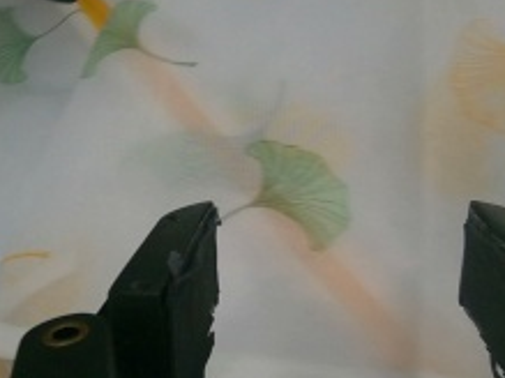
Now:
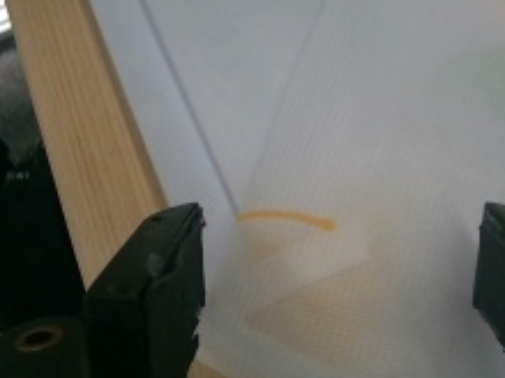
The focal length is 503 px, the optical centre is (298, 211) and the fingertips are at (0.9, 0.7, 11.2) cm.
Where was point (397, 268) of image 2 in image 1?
[92, 271]
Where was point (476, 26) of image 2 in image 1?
[146, 125]
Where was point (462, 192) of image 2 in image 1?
[136, 219]
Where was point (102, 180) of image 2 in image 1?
out of view
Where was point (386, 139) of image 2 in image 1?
[89, 199]
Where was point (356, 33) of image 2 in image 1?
[74, 143]
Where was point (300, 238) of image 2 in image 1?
[31, 268]
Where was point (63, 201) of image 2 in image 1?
out of view
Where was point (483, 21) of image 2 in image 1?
[150, 122]
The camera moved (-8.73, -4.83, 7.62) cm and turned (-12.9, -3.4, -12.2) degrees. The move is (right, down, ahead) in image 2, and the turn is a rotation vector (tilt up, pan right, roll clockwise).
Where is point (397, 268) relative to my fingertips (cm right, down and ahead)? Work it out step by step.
Match in image 1: (92, 271)
Lens distortion: small
Corrected for the turn = (92, 271) rotated by (12.9, 3.4, 12.2) degrees = (129, 117)
Parallax in x = 129 - 397 = -268 px
Pixels from centre = 129 - 298 = -169 px
Depth = (focal length * move right - pixels from centre * move ahead) / parallax = (503 * (-8.73) - (-169) * 7.62) / (-268) = (-4391.19 - (-1287.78)) / (-268) = -3103.41 / (-268) = 11.6 cm
Right of the camera = (x - centre x) * depth / focal length = (397 - 298) * 11.6 / 503 = 2.3 cm
Down from the camera = (y - centre y) * depth / focal length = (268 - 211) * 11.6 / 503 = 1.3 cm
From the fingertips = (right, down, depth) - fingertips = (2.3, 1.3, 11.6) - (0.9, 0.7, 11.2) = (1.4, 0.6, 0.4) cm
Between the fingers? yes
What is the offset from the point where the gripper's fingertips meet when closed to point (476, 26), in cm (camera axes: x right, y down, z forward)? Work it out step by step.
Match in image 1: (146, 125)
Lens distortion: small
Corrected for the turn = (146, 125) rotated by (12.9, 3.4, 12.2) degrees = (203, -25)
Parallax in x = 203 - 476 = -273 px
Pixels from centre = 203 - 298 = -95 px
Depth = (focal length * move right - pixels from centre * move ahead) / parallax = (503 * (-8.73) - (-95) * 7.62) / (-273) = (-4391.19 - (-723.9)) / (-273) = -3667.29 / (-273) = 13.4 cm
Right of the camera = (x - centre x) * depth / focal length = (476 - 298) * 13.4 / 503 = 4.7 cm
Down from the camera = (y - centre y) * depth / focal length = (26 - 211) * 13.4 / 503 = -4.9 cm
From the fingertips = (right, down, depth) - fingertips = (4.7, -4.9, 13.4) - (0.9, 0.7, 11.2) = (3.8, -5.6, 2.2) cm
Between the fingers? no
